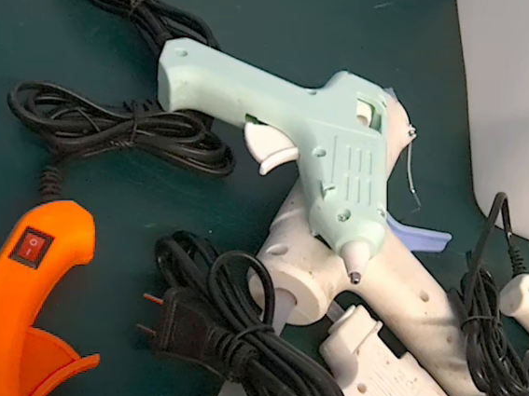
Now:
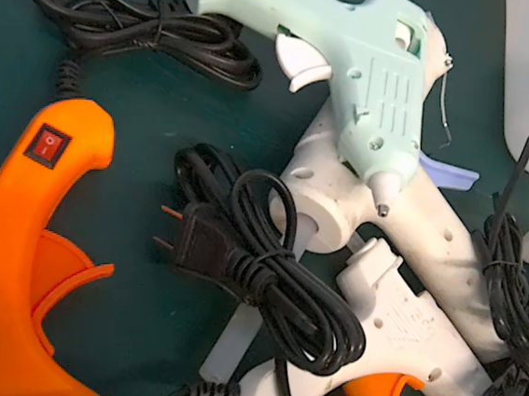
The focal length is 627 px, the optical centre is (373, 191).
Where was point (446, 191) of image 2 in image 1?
[420, 254]
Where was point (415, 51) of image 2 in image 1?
[376, 126]
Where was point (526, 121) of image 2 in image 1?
[494, 180]
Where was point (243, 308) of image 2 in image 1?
[228, 386]
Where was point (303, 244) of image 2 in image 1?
[283, 318]
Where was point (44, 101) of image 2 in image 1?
[27, 205]
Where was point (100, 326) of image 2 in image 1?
out of view
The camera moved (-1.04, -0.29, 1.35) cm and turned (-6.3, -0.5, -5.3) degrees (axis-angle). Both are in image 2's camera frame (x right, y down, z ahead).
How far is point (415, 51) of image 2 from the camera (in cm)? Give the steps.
Match in image 1: (376, 126)
Lens distortion: small, but non-square pixels can throw off triangulation
Depth ~ 27.8 cm
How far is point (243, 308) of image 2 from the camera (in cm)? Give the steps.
Match in image 1: (228, 386)
Lens distortion: small, but non-square pixels can throw off triangulation
Depth ~ 23.4 cm
